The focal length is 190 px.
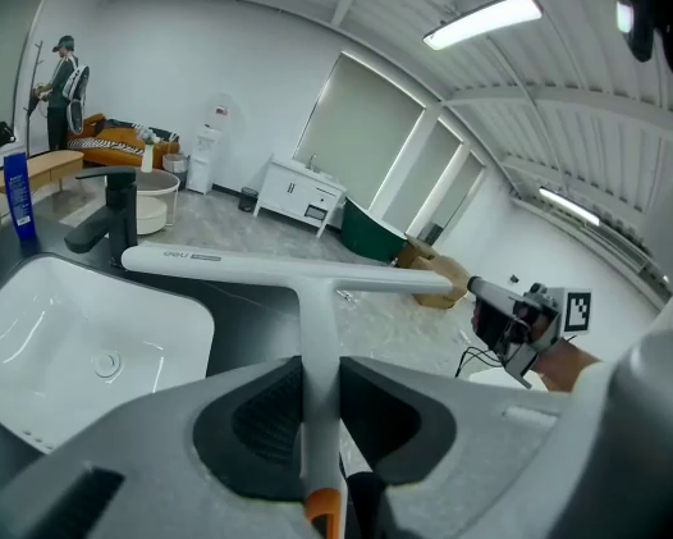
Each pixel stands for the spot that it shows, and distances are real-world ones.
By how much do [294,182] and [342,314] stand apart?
66.60 inches

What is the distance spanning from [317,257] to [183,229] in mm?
1472

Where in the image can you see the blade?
[293,272]

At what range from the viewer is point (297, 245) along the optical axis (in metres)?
2.309

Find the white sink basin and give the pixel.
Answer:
[50,337]

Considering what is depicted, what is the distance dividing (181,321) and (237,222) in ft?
6.902

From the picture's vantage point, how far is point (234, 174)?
7.968 ft

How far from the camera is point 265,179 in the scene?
2143 mm

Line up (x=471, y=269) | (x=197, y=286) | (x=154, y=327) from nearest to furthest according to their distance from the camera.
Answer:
(x=154, y=327)
(x=197, y=286)
(x=471, y=269)

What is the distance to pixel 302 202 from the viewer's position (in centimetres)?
244.7

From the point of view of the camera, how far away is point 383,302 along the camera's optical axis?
2.183 m

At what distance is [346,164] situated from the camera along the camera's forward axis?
9.246 ft

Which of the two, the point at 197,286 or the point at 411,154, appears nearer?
the point at 197,286

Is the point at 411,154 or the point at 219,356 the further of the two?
the point at 411,154

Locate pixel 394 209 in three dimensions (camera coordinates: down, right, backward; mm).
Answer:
(-1122, 1101, -3480)

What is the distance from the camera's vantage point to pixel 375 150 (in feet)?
9.126

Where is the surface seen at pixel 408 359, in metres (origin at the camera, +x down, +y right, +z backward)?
(0.794, 0.647, -1.597)

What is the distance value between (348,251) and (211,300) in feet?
8.705

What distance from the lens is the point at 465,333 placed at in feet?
8.572
